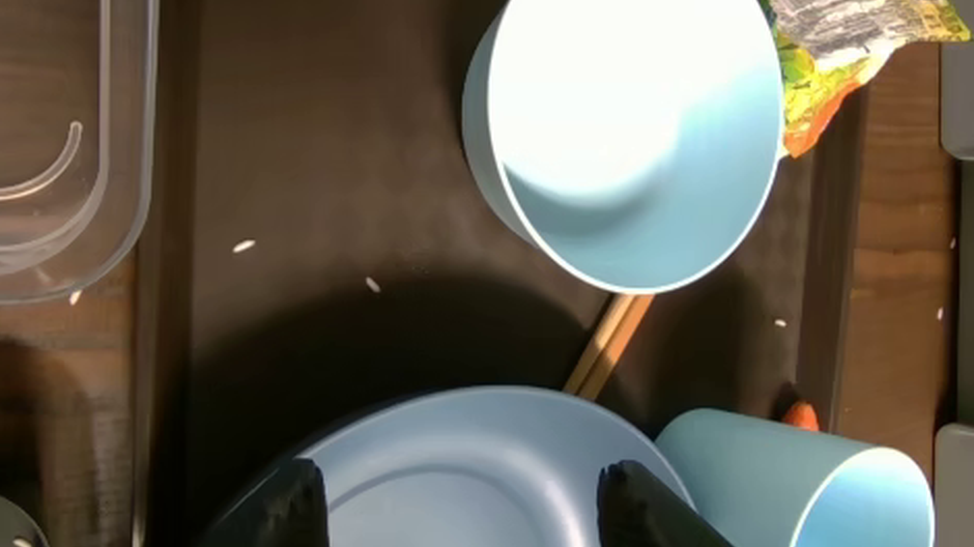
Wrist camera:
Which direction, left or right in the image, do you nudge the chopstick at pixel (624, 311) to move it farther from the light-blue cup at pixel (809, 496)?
left
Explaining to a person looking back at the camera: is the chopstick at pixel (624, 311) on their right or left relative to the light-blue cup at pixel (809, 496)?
right
